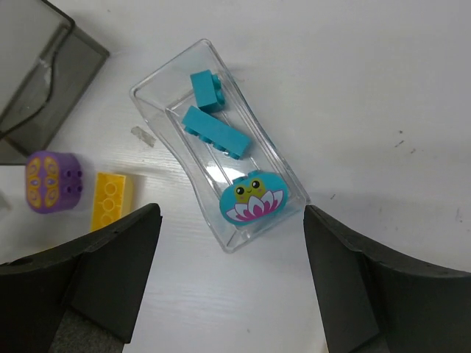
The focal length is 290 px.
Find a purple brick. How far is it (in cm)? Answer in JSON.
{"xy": [53, 180], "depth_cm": 28.3}
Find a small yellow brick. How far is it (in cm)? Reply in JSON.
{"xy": [112, 200], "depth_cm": 28.7}
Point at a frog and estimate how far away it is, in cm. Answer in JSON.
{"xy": [252, 200], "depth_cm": 25.8}
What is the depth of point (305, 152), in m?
0.286
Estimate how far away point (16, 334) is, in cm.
6.0
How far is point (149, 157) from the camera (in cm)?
30.4
